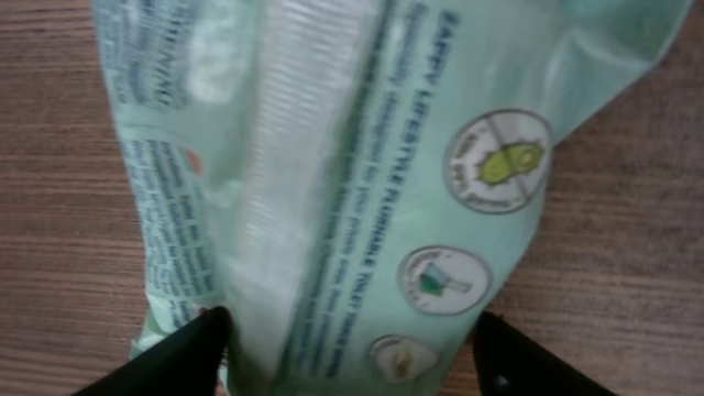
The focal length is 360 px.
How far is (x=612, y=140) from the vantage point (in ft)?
0.251

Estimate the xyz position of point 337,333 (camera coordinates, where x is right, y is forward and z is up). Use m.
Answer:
(-0.002, 0.077, -0.029)

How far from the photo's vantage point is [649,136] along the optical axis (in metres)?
0.075

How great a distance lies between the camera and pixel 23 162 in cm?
9.8

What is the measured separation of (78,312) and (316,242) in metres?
0.098

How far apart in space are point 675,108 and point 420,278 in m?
0.063

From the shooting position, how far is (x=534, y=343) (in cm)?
7.4

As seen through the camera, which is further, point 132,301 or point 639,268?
point 132,301

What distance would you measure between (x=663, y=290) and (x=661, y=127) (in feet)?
0.136

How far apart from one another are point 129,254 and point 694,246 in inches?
5.77

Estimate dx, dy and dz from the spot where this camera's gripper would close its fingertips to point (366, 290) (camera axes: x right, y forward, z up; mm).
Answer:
(4, -22, 16)

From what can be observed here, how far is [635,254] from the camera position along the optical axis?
3.33 inches

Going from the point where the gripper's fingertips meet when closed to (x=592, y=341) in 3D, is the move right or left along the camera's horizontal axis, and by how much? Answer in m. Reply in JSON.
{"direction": "right", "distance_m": 0.065}

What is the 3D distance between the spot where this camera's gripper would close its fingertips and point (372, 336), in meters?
0.019

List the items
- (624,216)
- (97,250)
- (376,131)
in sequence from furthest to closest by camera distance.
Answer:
(97,250) > (624,216) > (376,131)

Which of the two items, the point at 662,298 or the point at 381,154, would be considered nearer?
the point at 381,154

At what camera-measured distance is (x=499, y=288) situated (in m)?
0.092

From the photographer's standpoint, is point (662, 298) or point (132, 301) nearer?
point (662, 298)

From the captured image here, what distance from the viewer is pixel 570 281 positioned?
0.292ft

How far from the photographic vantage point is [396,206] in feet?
0.216

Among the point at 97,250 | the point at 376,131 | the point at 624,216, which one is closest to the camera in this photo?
the point at 376,131

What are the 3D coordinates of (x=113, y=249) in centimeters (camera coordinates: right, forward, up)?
(-6.9, 10.4, -1.5)

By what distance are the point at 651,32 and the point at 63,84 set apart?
0.430ft

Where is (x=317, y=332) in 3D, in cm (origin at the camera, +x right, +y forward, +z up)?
(-0.7, 7.7, -2.9)

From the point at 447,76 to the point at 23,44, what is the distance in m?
0.101

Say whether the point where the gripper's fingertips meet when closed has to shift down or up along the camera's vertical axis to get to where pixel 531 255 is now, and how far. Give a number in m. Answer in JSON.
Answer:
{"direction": "up", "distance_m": 0.020}

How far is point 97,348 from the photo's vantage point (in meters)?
0.119
